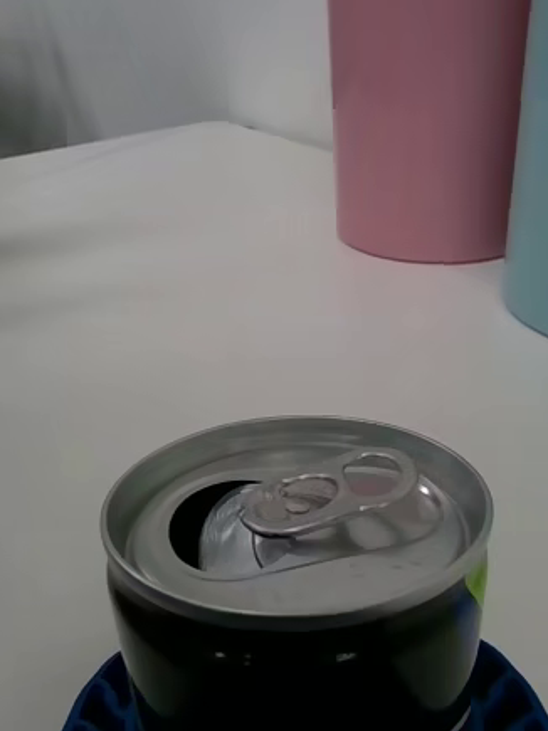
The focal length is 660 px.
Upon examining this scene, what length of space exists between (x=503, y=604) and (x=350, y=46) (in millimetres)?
346

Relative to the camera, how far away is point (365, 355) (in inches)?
13.79

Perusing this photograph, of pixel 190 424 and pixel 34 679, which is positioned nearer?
pixel 34 679

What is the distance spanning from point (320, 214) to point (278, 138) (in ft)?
0.998

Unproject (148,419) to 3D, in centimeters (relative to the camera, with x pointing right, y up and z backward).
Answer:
(-5.8, -2.6, -31.2)

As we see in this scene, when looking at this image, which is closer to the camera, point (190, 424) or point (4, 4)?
point (190, 424)

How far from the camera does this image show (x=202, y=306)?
419mm

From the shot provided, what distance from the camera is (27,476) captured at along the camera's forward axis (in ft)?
0.924

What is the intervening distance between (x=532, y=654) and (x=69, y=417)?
0.227 meters

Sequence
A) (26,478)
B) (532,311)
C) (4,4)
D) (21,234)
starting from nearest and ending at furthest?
1. (26,478)
2. (532,311)
3. (21,234)
4. (4,4)

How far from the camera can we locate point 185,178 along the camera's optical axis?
0.687 meters

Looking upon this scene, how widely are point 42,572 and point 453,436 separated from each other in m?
0.173

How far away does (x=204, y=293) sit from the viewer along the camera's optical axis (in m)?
0.434

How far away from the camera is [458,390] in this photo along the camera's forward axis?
314mm

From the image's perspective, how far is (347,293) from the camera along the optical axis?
16.49 inches

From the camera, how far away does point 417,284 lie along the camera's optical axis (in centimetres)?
42.4

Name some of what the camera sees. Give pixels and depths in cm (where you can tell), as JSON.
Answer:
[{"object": "pink bin", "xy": [427, 73], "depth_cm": 39.1}, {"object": "aluminum can", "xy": [301, 659]}]

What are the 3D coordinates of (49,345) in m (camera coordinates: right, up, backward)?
(-0.128, 0.011, -0.387)
